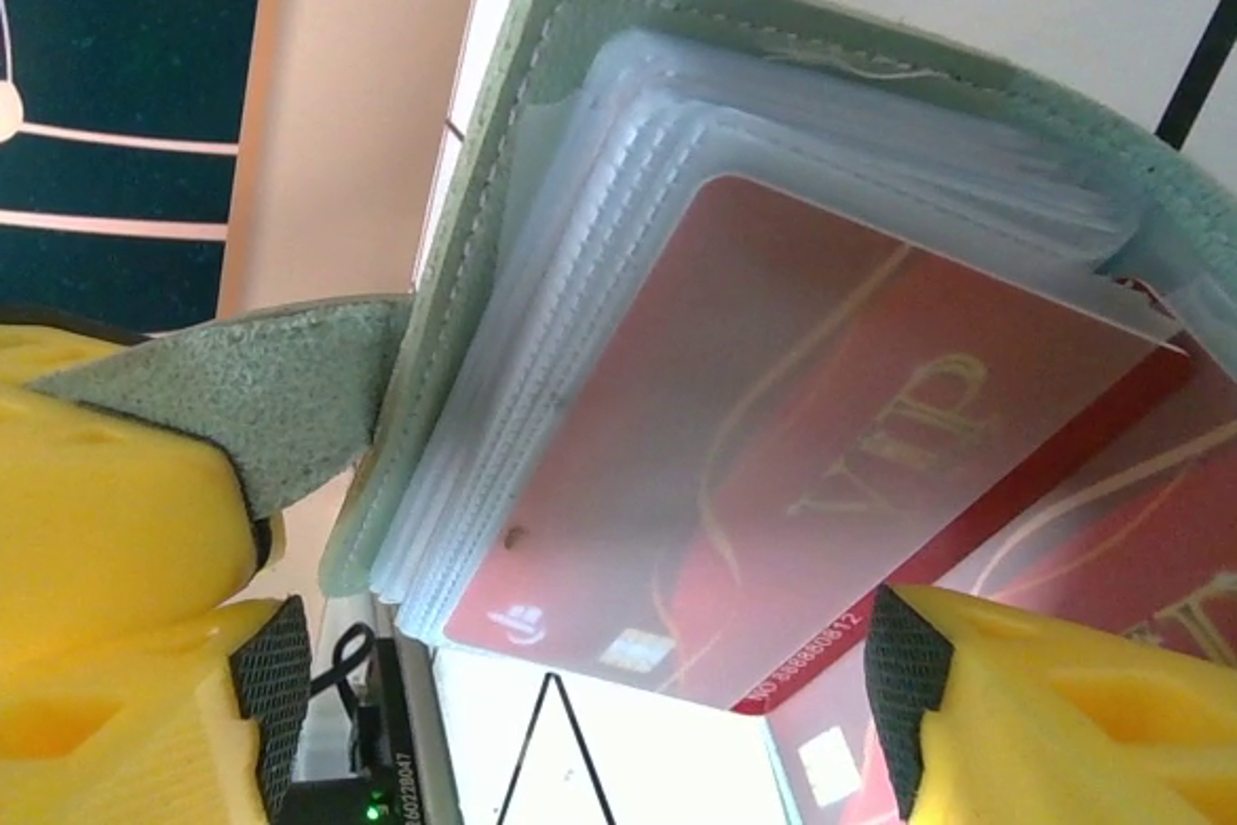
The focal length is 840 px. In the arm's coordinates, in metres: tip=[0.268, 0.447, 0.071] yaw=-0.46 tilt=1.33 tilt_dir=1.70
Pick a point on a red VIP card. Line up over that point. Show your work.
Red VIP card: at (813, 387)
Where the gripper would land: (585, 635)
Offset right in the picture ≈ 0.026 m
Offset up in the picture ≈ 0.022 m
Picture right, in the arm's axes = (cos(yaw), sin(yaw)) = (cos(-0.46), sin(-0.46)) = (0.896, -0.444)
Picture up, in the arm's axes = (-sin(yaw), cos(yaw)) = (0.444, 0.896)
Move = offset right × picture right + offset up × picture up = 0.026 × (0.896, -0.444) + 0.022 × (0.444, 0.896) = (0.033, 0.008) m
New position = tip + move = (0.268, 0.447) + (0.033, 0.008) = (0.301, 0.455) m
Distance to move = √(0.033² + 0.008²) = 0.034 m
Lined up before the move (within 0.02 m)? 0.034 ≥ 0.02, so no
